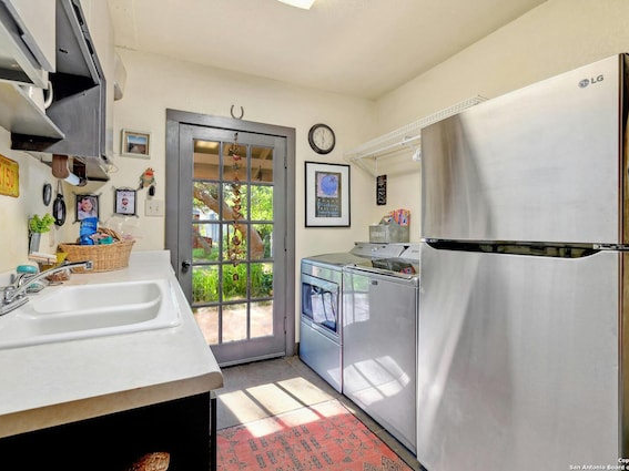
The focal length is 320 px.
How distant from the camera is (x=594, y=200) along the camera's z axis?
0.96 metres

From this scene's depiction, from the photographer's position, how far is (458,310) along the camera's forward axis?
1331mm

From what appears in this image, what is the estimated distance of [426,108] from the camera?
2.63 meters

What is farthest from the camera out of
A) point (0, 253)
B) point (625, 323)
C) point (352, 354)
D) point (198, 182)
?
point (198, 182)

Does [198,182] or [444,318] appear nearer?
[444,318]

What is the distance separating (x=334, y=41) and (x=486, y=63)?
1.03 metres

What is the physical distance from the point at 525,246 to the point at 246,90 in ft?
7.75

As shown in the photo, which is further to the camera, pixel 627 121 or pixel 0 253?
pixel 0 253

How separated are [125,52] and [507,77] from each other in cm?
260

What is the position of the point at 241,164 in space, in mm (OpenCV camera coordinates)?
(-612, -590, 2676)

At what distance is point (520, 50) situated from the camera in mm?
1975

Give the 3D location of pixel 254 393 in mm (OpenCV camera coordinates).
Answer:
(-416, 1093, 2220)

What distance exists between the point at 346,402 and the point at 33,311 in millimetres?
1788

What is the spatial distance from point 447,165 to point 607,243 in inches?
24.3

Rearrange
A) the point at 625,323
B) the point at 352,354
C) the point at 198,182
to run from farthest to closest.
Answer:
the point at 198,182 > the point at 352,354 > the point at 625,323

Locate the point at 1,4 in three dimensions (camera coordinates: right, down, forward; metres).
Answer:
(-0.51, -0.37, 0.51)

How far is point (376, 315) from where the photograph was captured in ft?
6.17

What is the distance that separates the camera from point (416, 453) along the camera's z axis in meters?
1.57

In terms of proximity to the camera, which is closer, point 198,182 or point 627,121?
point 627,121

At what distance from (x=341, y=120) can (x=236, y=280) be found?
5.85 ft

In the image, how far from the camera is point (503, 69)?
2075 mm

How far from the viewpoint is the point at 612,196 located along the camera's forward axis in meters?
0.93

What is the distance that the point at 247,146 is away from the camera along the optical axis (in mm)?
2692
